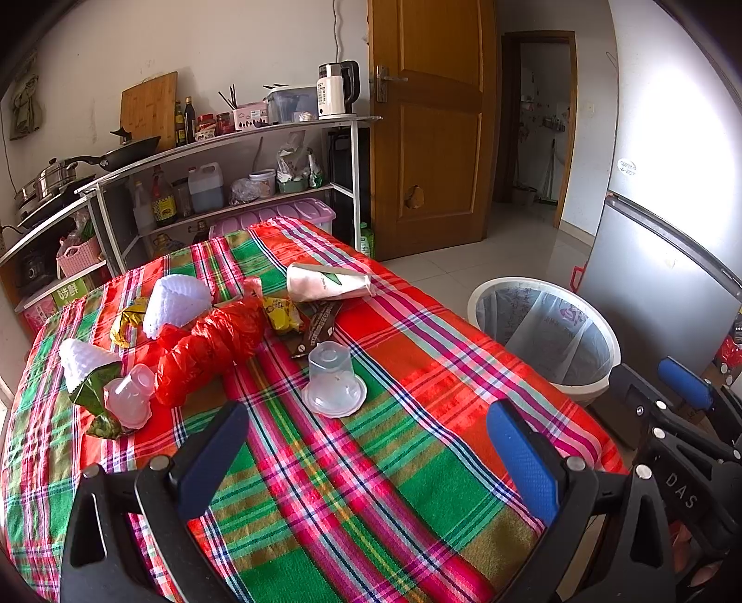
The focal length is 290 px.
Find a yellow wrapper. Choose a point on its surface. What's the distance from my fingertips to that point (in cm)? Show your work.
Where the fingertips would meet: at (366, 393), depth ~ 13.1 cm
Yellow wrapper: at (281, 316), depth ~ 23.8 cm
Ahead = object depth - fingertip depth = 23.8 - 13.1 = 10.7 cm
Right of the fingertips ~ -7.4 cm
Down from the fingertips ~ -3.7 cm
Straight-line distance = sqrt(ahead**2 + right**2 + down**2) = sqrt(10.7**2 + (-7.4)**2 + (-3.7)**2) = 13.5 cm
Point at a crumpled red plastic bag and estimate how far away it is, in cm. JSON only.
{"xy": [209, 348], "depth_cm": 18.5}
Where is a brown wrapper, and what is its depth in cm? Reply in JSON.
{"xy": [320, 325], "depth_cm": 25.8}
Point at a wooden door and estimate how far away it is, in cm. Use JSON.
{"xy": [431, 139], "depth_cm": 115.1}
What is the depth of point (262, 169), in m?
1.215
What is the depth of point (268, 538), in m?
0.119
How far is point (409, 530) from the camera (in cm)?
12.7
